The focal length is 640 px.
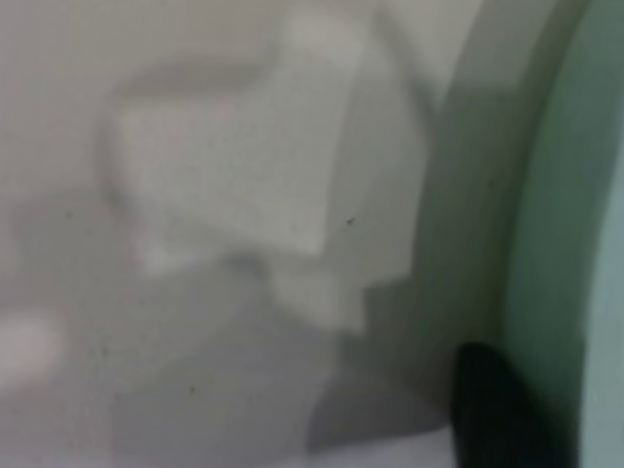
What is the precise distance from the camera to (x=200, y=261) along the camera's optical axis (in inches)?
3.67

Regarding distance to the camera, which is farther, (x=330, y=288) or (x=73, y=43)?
(x=330, y=288)

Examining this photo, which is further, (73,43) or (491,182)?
(491,182)

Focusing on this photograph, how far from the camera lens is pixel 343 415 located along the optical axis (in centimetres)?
11.0

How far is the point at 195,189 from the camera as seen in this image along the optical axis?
9.1cm

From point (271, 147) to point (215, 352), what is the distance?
3.2 centimetres

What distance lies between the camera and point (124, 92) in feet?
0.28

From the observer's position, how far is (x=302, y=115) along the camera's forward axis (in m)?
0.09

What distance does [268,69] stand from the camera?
9.2 centimetres

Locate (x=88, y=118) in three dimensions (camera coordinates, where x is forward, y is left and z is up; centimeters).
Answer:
(8.2, 2.8, 1.5)

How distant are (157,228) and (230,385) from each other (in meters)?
0.03

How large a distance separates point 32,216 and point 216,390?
0.122ft

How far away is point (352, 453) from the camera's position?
0.373 feet

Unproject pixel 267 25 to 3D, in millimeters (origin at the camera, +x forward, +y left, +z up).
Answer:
(89, 6, 29)

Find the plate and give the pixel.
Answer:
[555,237]

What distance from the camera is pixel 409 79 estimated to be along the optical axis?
0.10 metres
